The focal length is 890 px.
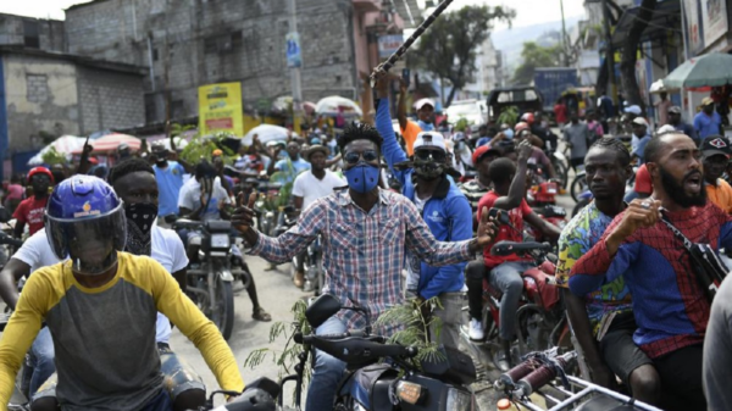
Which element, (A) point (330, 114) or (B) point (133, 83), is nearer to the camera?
(A) point (330, 114)

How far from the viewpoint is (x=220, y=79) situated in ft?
143

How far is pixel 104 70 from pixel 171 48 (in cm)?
564

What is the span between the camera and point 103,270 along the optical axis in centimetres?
317

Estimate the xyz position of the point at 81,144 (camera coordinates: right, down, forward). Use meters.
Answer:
(-9.81, -2.10, 30.47)

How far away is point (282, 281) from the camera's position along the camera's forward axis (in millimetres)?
12156

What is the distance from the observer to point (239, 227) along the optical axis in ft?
14.9

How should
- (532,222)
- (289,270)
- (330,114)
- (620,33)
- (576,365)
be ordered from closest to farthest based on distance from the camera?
(576,365), (532,222), (289,270), (620,33), (330,114)

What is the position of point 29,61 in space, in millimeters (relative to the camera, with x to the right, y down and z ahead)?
(-13633, -5839, 35906)

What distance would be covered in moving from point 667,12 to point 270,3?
2288cm

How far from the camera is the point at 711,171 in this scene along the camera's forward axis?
6.69 meters

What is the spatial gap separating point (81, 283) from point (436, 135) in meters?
3.39

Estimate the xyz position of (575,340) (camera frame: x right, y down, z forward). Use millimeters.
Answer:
(993, 642, 4199)

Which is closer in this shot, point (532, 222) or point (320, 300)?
point (320, 300)

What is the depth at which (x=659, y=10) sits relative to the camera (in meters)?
23.7

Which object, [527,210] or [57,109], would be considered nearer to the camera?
[527,210]

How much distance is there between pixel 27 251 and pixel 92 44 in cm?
4457

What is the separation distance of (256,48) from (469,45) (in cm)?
1942

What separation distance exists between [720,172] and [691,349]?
3528 millimetres

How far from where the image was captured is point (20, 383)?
18.6 ft

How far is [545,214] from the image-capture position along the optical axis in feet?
27.8

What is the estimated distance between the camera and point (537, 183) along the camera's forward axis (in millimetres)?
13594

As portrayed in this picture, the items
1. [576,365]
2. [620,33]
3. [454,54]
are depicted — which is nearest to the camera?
[576,365]
